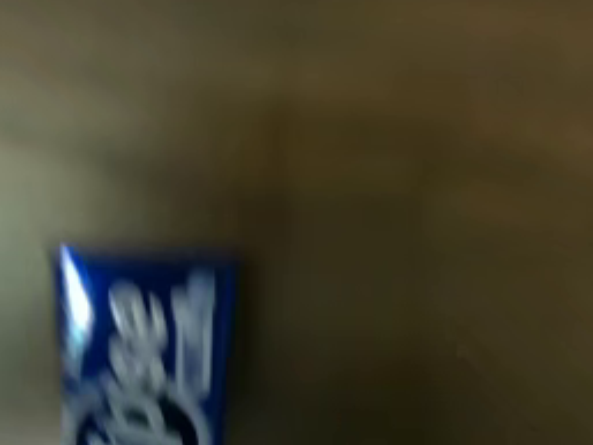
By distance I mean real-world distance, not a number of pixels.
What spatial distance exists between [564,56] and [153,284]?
133 millimetres

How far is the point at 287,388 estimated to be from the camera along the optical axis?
0.709 ft

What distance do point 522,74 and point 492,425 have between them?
10.0cm

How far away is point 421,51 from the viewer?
0.222 meters

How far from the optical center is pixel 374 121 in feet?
0.719

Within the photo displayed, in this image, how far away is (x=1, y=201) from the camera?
7.91 inches

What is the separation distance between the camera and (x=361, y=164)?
0.219m

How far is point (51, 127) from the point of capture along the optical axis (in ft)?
0.667

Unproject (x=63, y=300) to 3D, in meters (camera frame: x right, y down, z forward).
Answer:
(-0.062, 0.021, 0.193)

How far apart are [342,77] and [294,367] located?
8.3 cm

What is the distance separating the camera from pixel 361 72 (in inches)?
8.60

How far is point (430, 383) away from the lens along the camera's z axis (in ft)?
0.730

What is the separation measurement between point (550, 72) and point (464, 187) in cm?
4.1

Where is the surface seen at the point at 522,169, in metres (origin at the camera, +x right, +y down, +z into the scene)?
(0.062, -0.015, 0.227)

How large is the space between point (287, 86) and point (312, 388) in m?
0.086

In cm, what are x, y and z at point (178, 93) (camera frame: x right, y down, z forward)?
(-3.3, -3.6, 20.9)

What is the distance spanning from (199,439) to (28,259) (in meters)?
0.069

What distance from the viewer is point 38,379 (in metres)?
0.203
